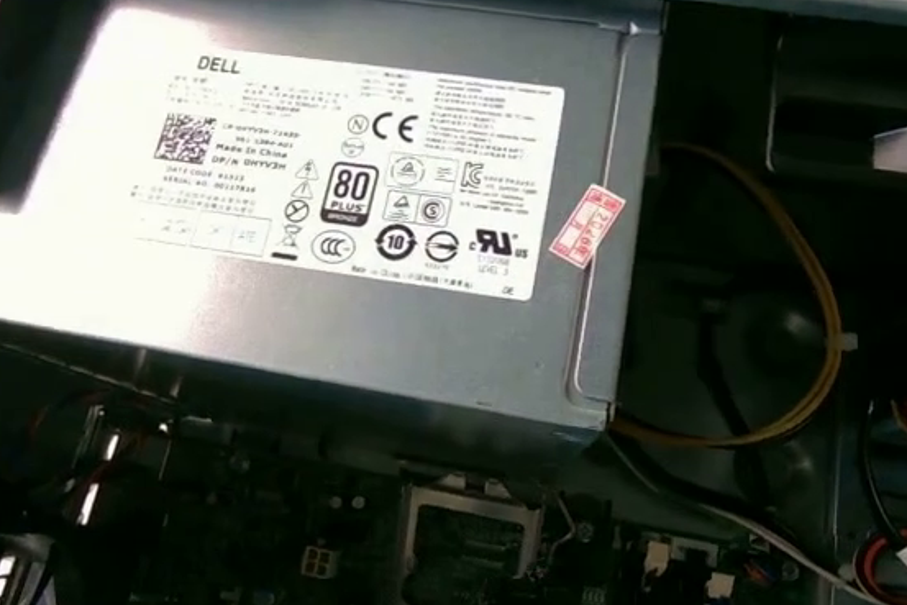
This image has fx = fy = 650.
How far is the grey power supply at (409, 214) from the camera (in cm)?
12.1
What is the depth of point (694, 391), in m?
0.257
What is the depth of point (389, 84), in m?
0.123
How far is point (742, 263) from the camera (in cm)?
25.6
